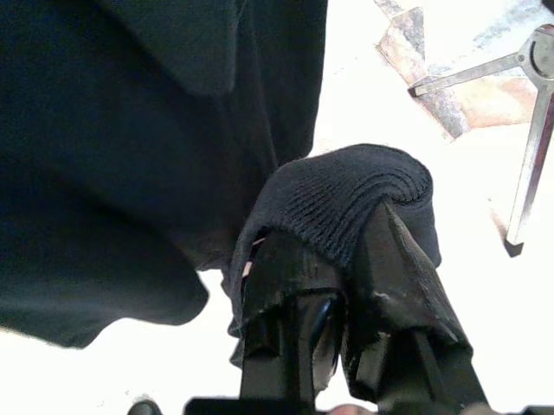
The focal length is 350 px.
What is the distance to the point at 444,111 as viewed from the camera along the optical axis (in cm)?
81.2

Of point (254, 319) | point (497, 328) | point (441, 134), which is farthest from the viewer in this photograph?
point (441, 134)

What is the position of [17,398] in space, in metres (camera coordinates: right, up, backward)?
(-0.490, -0.366, -0.681)

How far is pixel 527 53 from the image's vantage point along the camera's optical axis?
489mm

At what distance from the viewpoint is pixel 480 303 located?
668 mm

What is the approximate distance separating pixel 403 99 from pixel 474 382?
0.850 meters

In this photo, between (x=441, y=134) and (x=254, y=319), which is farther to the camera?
(x=441, y=134)

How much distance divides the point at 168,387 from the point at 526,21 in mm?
1156

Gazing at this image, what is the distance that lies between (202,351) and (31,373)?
33.9cm

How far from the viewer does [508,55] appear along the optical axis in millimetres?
529

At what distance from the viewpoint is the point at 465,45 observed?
86.9 centimetres

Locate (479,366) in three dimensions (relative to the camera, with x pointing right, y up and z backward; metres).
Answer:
(0.363, -0.288, -0.635)

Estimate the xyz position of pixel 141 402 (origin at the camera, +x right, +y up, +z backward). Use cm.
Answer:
(-24.8, -36.3, -65.4)

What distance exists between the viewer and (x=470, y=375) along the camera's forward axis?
0.070m

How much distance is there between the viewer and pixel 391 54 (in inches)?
34.50

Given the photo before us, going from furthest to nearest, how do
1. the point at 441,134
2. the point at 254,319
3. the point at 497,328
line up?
1. the point at 441,134
2. the point at 497,328
3. the point at 254,319

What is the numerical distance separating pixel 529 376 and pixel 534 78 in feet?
1.640

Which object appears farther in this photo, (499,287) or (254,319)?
(499,287)

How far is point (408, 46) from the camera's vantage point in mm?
881

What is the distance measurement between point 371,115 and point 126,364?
0.733m

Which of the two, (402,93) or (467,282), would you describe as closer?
(467,282)

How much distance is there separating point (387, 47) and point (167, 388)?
901mm

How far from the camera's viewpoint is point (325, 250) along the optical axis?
6.3cm
